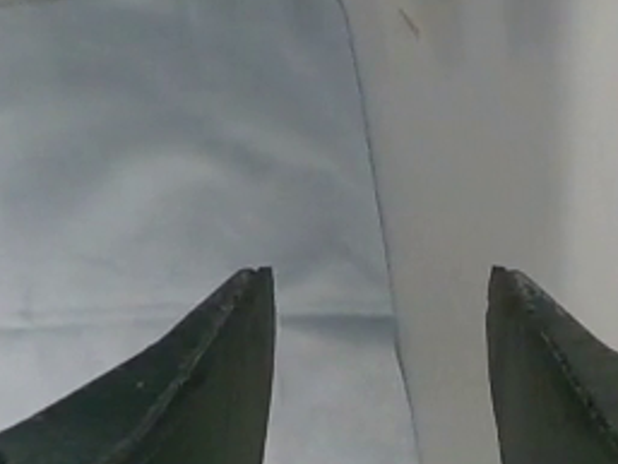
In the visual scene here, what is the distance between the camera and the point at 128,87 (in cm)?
18.4

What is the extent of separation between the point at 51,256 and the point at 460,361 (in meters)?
0.091

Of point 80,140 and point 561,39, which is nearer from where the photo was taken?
point 561,39

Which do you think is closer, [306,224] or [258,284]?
[258,284]

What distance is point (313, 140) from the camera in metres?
0.180

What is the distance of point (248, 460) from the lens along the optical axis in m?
0.123

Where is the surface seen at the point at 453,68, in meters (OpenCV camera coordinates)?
(0.026, -0.029, 0.166)

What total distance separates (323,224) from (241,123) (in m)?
0.026

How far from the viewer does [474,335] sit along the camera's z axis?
0.637 feet

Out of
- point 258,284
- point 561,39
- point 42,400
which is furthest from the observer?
point 42,400

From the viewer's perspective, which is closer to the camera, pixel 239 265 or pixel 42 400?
pixel 239 265

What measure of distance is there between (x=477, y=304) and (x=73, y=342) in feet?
0.308

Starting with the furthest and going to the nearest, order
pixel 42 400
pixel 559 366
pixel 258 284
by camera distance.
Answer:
pixel 42 400 → pixel 258 284 → pixel 559 366

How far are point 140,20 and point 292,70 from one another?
30 millimetres

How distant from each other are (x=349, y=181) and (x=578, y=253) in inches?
1.82

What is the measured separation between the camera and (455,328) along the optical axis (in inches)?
7.65

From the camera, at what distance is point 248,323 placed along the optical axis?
12.4 cm

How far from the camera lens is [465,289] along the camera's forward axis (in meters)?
0.189

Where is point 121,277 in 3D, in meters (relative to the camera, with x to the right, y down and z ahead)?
(-0.040, 0.010, 0.208)

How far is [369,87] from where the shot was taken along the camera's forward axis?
0.172 metres

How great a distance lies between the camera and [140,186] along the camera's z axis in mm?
195

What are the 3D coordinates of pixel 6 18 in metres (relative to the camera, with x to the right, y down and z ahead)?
(-0.058, -0.041, 0.183)

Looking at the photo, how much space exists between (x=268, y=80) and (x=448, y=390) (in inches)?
3.06
